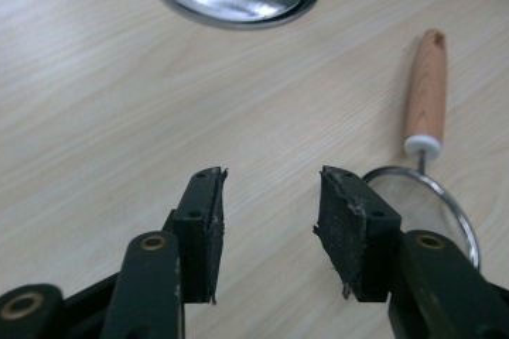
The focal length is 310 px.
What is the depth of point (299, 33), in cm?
22.3
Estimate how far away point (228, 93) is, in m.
0.196
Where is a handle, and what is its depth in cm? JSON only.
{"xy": [424, 117], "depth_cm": 19.0}
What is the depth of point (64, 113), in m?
0.181
